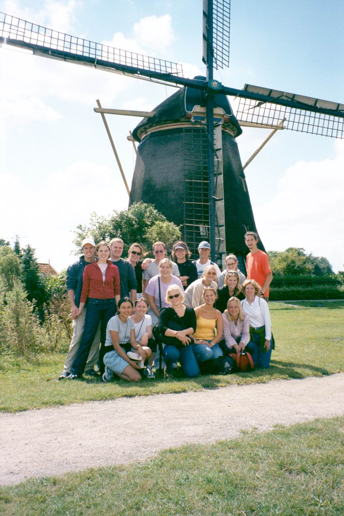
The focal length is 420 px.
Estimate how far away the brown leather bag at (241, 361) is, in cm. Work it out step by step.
Opposite edges: (229, 355), (251, 355)
Real size ≈ 29.3 cm
Size in the image = 251 - 229 = 22 px
Distance from the camera = focal length × real size / size in the image = 420 × 29.3 / 22 = 559.4 cm
